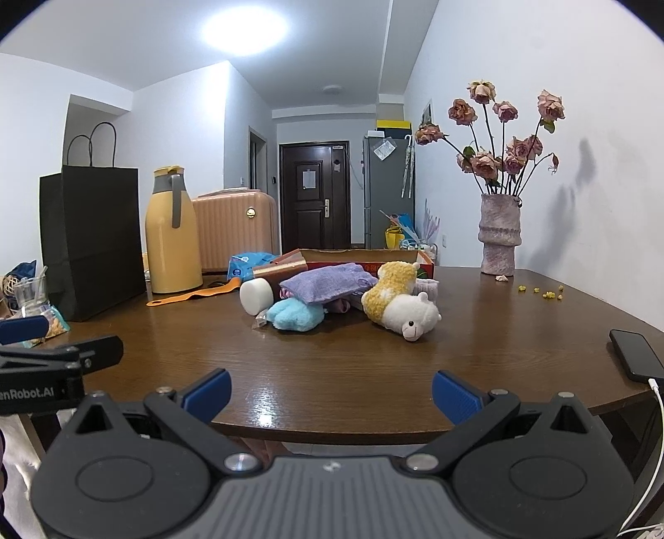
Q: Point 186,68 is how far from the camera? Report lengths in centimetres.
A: It's 241.3 cm away.
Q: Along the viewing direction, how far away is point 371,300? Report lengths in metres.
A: 0.436 m.
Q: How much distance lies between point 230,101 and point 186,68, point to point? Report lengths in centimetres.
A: 72.6 cm or so.
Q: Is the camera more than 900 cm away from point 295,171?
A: nope
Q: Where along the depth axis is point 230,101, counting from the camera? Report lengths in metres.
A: Looks like 2.698 m.
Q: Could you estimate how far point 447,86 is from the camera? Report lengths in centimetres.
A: 161.0 cm.
